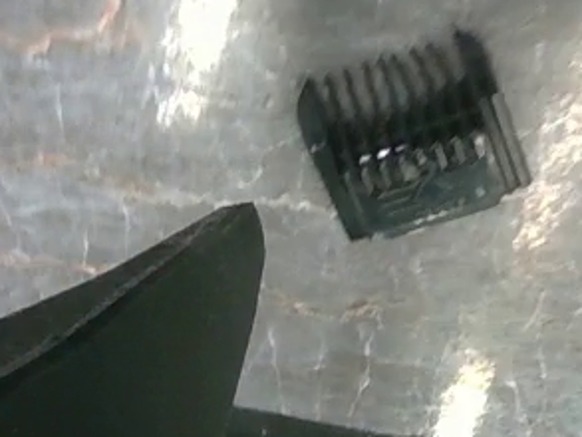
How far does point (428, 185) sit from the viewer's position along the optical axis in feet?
0.706

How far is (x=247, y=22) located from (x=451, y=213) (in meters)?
0.069

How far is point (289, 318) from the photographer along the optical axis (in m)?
0.251

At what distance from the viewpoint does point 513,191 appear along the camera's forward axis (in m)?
0.219

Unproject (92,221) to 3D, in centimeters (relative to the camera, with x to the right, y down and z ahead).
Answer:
(-4.8, 0.0, 24.1)

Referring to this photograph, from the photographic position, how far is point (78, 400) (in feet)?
0.321

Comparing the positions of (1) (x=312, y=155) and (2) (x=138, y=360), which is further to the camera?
(1) (x=312, y=155)

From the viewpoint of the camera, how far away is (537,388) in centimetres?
25.5

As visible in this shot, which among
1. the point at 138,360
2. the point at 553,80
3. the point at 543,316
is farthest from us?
the point at 543,316

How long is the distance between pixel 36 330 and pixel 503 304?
16.3 centimetres

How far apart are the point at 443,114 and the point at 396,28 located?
2.4cm

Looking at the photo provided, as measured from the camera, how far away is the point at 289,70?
21.3cm

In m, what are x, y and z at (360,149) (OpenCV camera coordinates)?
(0.017, -0.017, 0.216)

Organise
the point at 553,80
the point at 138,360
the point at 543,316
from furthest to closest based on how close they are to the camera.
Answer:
1. the point at 543,316
2. the point at 553,80
3. the point at 138,360

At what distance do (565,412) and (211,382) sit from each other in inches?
6.32

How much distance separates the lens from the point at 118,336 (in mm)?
105

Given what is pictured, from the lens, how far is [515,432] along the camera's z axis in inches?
10.44

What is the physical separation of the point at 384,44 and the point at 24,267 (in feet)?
0.368

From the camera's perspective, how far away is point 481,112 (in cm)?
20.9

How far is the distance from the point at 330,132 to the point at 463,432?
0.109 meters

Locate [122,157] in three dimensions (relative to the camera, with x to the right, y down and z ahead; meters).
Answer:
(-0.040, -0.016, 0.230)

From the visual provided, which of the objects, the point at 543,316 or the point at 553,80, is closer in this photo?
the point at 553,80

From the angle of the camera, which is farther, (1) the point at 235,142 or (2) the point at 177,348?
(1) the point at 235,142
